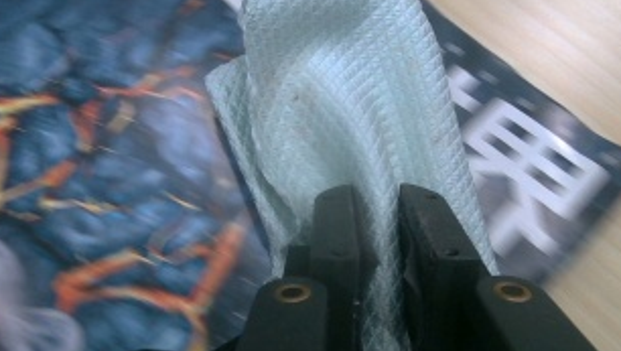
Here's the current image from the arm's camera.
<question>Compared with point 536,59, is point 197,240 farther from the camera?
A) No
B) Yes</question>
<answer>A) No</answer>
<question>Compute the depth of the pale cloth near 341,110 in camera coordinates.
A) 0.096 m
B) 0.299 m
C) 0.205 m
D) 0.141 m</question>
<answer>A) 0.096 m</answer>
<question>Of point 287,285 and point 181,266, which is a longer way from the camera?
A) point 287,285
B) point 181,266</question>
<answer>B) point 181,266</answer>
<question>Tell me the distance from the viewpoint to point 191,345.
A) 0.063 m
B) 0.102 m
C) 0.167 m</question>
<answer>B) 0.102 m</answer>
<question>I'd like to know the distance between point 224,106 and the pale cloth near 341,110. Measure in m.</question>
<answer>0.031 m</answer>
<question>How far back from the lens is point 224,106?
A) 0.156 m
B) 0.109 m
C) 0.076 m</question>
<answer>B) 0.109 m</answer>
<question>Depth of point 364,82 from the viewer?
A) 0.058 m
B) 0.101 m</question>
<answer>B) 0.101 m</answer>
